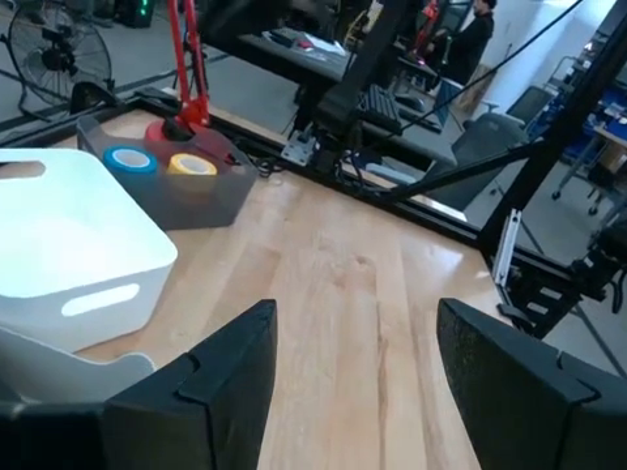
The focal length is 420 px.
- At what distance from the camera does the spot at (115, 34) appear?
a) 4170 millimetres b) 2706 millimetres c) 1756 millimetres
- a) 4170 millimetres
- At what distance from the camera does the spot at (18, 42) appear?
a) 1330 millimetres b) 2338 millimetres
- b) 2338 millimetres
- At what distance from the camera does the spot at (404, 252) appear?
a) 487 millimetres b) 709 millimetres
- b) 709 millimetres
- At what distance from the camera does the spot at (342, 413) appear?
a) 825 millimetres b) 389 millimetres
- b) 389 millimetres
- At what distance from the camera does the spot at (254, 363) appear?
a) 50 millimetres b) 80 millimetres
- b) 80 millimetres
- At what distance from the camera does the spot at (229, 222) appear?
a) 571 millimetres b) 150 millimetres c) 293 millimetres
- a) 571 millimetres
